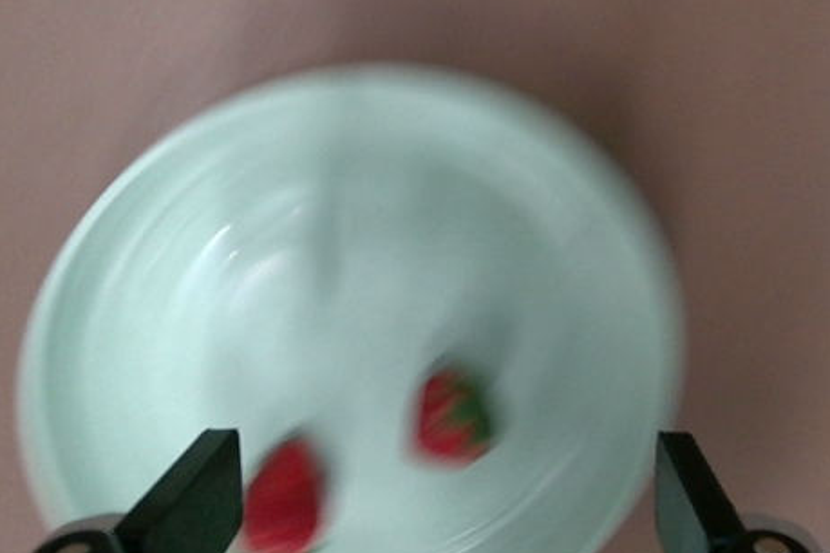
To line up with the mint-green plate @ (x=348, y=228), the gripper must shift left.
To line up with the small red strawberry @ (x=282, y=497), the gripper must shift left.
Looking through the camera, the mint-green plate is about 23 centimeters away.
